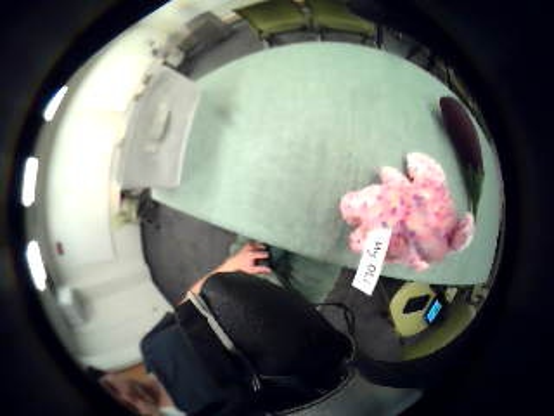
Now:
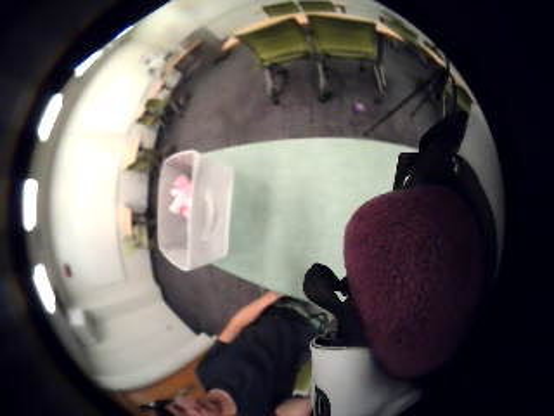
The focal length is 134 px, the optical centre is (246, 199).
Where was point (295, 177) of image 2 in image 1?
[265, 77]
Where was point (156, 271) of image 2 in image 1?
[146, 249]
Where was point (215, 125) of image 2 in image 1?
hidden
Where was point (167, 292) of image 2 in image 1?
[155, 272]
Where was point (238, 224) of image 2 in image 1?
[197, 144]
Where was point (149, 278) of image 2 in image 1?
[138, 255]
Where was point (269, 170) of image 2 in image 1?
[237, 79]
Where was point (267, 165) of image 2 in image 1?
[236, 76]
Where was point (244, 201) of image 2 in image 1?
[208, 117]
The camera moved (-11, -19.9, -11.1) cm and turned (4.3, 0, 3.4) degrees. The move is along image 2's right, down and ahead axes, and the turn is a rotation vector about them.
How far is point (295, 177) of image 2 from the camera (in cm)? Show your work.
In image 1: (265, 77)
Lens distortion: too large to triangulate
Estimated depth ≈ 36.5 cm
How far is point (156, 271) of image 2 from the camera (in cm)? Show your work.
In image 1: (146, 249)
Lens distortion: too large to triangulate
Estimated depth ≈ 219.1 cm
